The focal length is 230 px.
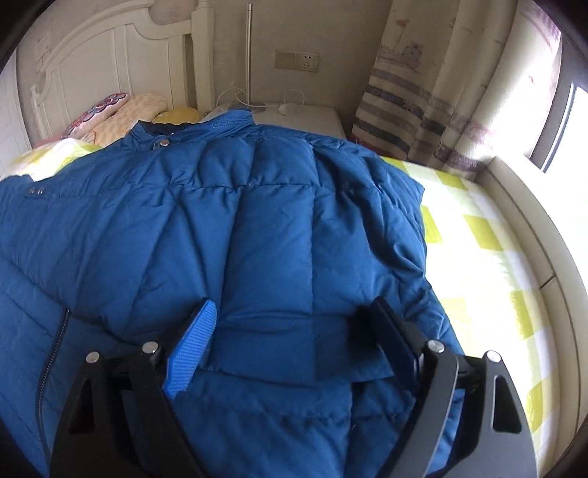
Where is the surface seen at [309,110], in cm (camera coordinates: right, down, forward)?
(5.9, -49.7, 75.6)

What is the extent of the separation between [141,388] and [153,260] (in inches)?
3.50

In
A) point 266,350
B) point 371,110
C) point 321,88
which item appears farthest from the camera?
point 321,88

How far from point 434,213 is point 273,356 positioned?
8.24 inches

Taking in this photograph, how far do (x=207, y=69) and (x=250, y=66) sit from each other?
172 millimetres

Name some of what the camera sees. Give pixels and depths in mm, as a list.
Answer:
- bed (477, 257): 171 mm
- blue jacket (257, 206): 149 mm

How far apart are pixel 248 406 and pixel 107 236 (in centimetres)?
14.9

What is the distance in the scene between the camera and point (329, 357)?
0.099 meters

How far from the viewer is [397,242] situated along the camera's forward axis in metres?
0.130

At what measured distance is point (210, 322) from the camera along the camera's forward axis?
3.97 inches

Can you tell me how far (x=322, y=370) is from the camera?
3.77 inches

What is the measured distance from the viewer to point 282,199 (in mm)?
151

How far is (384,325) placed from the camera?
3.61 inches

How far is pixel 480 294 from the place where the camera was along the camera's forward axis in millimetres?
145

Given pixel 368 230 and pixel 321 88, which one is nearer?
pixel 368 230

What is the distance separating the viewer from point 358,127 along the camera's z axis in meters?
0.620

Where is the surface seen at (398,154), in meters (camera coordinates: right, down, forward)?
(0.301, -0.252, 0.574)

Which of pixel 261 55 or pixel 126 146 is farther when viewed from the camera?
pixel 261 55
